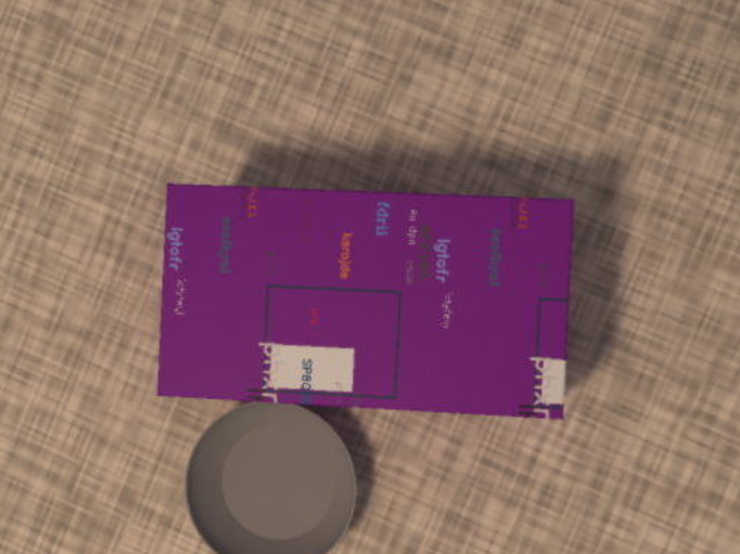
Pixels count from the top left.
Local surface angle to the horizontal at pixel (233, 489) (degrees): 0
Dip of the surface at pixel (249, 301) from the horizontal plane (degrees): 0
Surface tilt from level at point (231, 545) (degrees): 52
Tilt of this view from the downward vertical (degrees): 9
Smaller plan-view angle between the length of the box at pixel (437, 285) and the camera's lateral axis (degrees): 3
